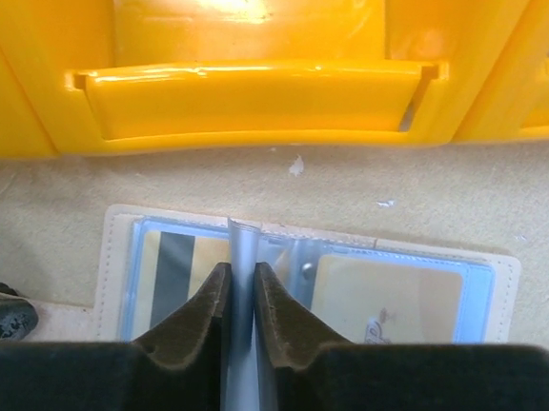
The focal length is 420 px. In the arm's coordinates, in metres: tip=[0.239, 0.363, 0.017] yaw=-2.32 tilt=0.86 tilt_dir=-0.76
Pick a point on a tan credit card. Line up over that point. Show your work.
Tan credit card: pixel (383, 303)
Spot straight below the gripper: (242, 268)
Offset right in the image ≈ 0.055 m
Offset up in the image ≈ -0.014 m
Image right, in the arm's axes = (cos(yaw), sin(yaw)) = (cos(-2.32), sin(-2.32)) = (-0.681, -0.732)
Image up, in the arm's axes = (-sin(yaw), cos(yaw)) = (0.732, -0.681)
Move = offset right * image right + offset up * image up = 0.055 * (-0.681, -0.732) + (-0.014) * (0.732, -0.681) = (-0.048, -0.031) m
Goal = tip + move = (0.239, 0.363) + (-0.048, -0.031) = (0.191, 0.332) m
Distance to move = sqrt((-0.048)^2 + (-0.031)^2) = 0.057 m
Lined up before moving (within 0.02 m)? 0.057 >= 0.02, so no
